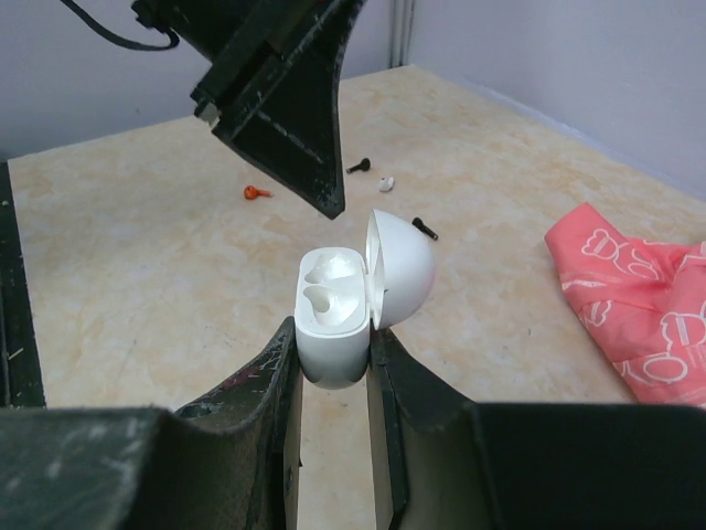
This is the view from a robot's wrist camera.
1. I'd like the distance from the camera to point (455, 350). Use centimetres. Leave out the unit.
35.9
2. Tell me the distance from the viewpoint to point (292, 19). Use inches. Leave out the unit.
7.4
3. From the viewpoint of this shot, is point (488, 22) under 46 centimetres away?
no
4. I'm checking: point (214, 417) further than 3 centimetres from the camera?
yes
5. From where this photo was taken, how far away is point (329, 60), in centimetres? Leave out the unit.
20.5
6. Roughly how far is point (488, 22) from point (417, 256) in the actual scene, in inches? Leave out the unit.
29.4
